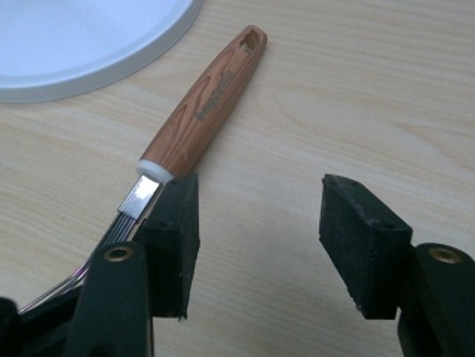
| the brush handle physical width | 2 centimeters |
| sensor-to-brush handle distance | 15 centimeters |
